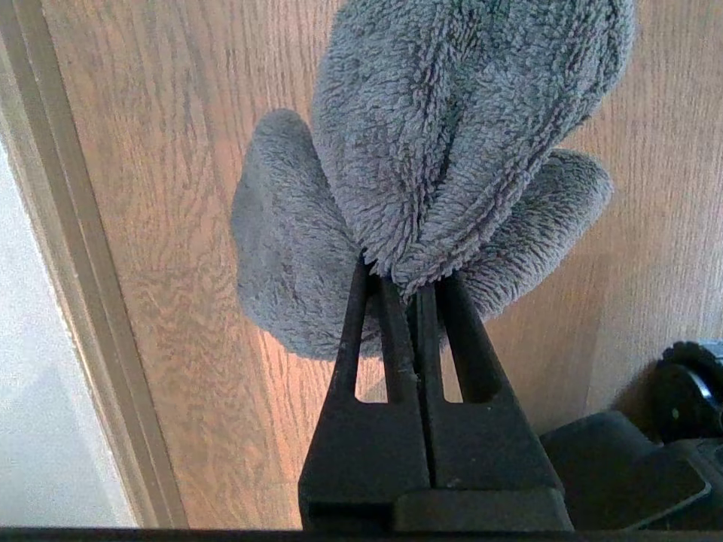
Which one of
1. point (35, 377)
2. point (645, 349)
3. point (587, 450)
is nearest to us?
point (35, 377)

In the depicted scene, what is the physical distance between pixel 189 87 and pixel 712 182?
1.592ft

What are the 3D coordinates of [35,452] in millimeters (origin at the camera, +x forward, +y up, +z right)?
(395, -148, -266)

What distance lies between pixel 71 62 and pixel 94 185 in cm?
10.5

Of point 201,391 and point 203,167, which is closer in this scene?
point 203,167

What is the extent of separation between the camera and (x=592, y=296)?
508 mm

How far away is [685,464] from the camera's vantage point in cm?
34.5

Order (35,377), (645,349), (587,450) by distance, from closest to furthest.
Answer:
(35,377) < (587,450) < (645,349)

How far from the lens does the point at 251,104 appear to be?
16.86 inches

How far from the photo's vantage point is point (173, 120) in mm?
433

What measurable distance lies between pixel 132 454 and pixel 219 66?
40.2 centimetres

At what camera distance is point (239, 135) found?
17.27 inches

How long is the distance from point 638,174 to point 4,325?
1.799 ft

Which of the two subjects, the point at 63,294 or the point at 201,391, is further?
the point at 201,391

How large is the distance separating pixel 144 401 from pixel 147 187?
0.239 m

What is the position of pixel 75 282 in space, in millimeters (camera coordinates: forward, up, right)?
(431, -10, -252)

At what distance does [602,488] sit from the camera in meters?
0.393

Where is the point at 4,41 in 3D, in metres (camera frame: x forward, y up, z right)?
(0.360, 0.168, -0.262)

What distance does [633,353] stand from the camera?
0.536m

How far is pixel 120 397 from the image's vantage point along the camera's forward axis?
1.622ft

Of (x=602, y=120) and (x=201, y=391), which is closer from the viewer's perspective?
(x=602, y=120)

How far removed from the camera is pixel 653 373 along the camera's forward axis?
537 millimetres

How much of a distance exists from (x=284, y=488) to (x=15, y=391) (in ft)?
1.131
